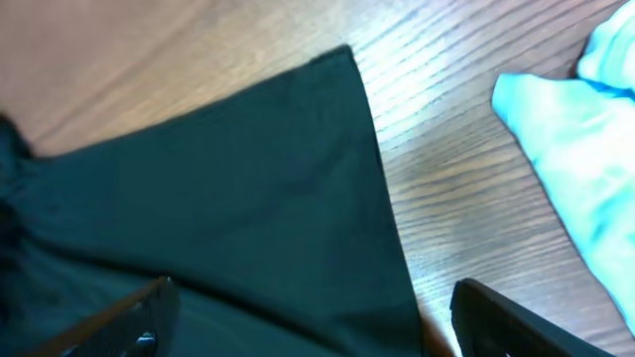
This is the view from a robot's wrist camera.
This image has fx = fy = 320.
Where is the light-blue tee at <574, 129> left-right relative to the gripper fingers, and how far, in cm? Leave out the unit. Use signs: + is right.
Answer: 17.1
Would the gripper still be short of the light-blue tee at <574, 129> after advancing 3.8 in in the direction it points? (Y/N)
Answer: Y
